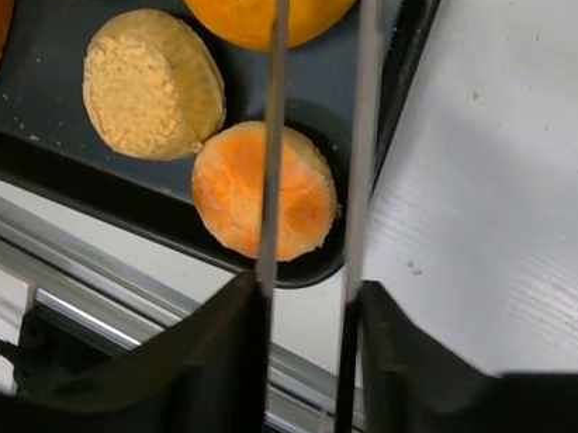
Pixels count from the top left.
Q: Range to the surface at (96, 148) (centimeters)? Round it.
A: 30
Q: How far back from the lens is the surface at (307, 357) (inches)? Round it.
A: 12
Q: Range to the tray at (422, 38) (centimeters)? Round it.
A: 21
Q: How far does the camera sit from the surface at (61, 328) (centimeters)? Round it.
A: 35
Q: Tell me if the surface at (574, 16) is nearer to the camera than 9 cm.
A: no
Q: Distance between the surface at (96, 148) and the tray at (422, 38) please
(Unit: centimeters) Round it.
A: 18
